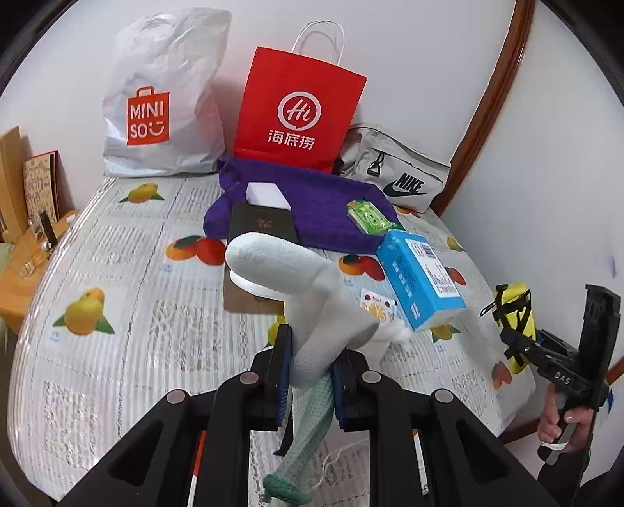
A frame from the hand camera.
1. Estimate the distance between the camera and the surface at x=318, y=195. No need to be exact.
The surface at x=318, y=195 sits about 0.48 m away.
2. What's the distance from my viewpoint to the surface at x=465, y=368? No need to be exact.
Somewhere near 0.29 m.
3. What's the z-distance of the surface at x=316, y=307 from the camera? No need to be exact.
The camera is 0.10 m from the surface at x=316, y=307.
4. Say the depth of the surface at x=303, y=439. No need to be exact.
It's about 0.08 m away.
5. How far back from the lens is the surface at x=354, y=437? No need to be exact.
It's 0.19 m away.
